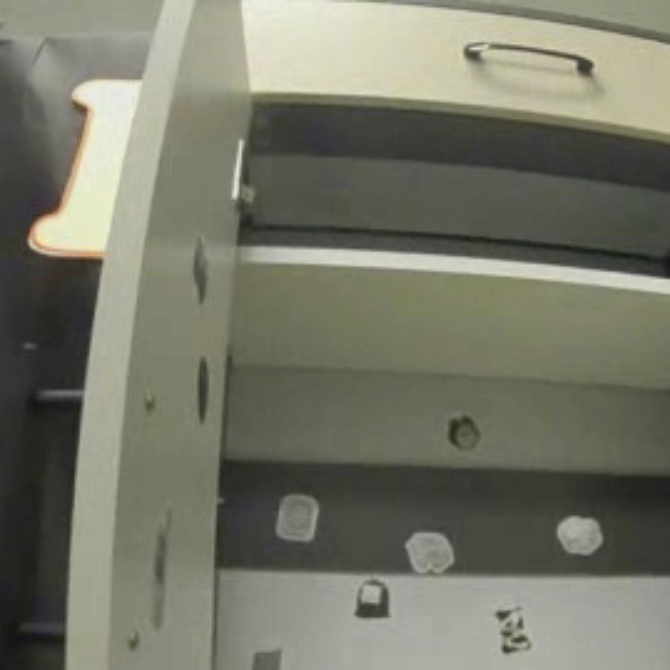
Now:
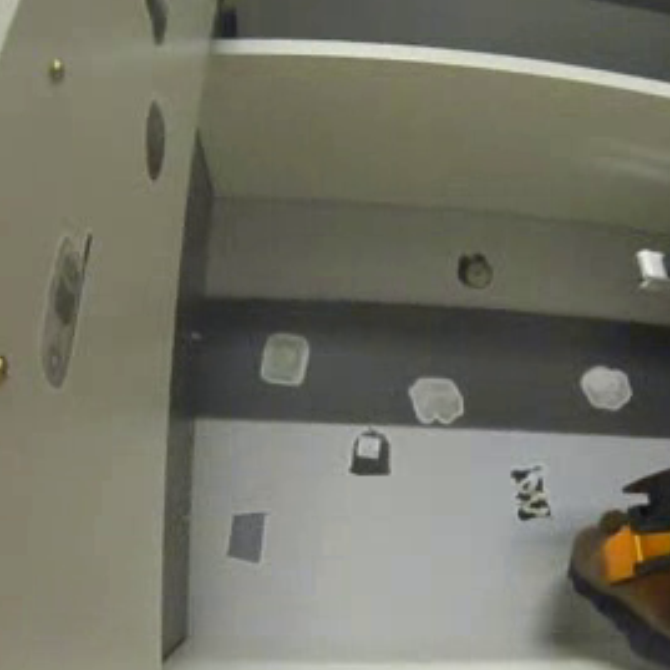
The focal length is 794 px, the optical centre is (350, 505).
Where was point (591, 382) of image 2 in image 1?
[566, 530]
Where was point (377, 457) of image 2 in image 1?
[378, 602]
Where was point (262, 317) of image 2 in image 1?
[277, 480]
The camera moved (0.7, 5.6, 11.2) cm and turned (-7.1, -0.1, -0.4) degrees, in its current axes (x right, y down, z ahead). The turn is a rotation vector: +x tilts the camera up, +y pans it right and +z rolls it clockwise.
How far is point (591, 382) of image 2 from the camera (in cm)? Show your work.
In image 1: (566, 530)
Lens distortion: too large to triangulate
Estimated depth ≈ 72.7 cm
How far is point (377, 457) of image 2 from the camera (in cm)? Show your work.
In image 1: (378, 602)
Lens distortion: too large to triangulate
Estimated depth ≈ 71.4 cm
